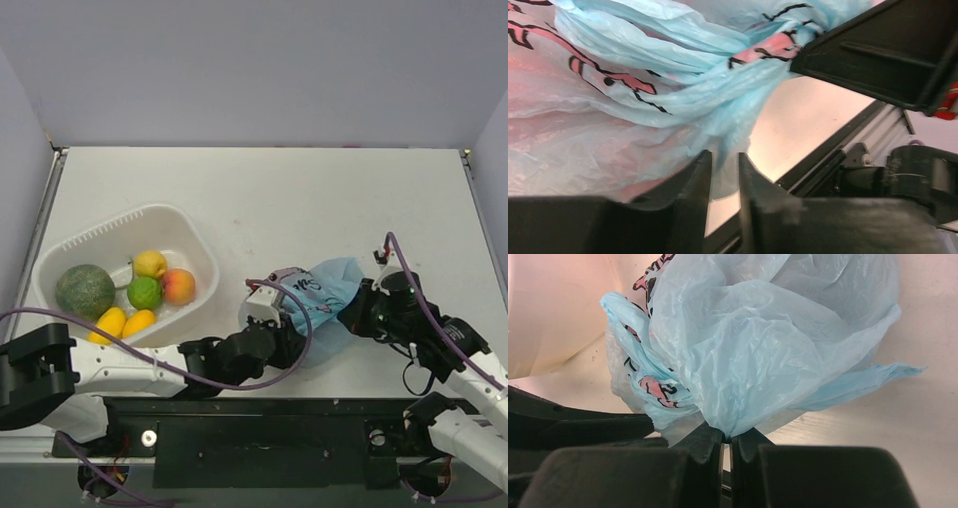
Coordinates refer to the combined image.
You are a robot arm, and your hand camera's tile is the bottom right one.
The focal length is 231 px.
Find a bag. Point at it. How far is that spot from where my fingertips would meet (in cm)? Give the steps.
Where the fingertips would meet: pixel (726, 409), depth ≈ 14.9 cm
Bag: pixel (762, 349), depth ≈ 11.1 cm
Ahead = object depth - fingertip depth = 11.1 - 14.9 = -3.8 cm
Right of the fingertips ≈ 1.8 cm
Down from the fingertips ≈ -3.3 cm
Distance = √(ahead² + right² + down²) = √((-3.8)² + 1.8² + (-3.3)²) = 5.3 cm
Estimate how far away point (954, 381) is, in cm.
19.5
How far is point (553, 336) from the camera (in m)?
0.300
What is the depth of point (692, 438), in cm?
8.7
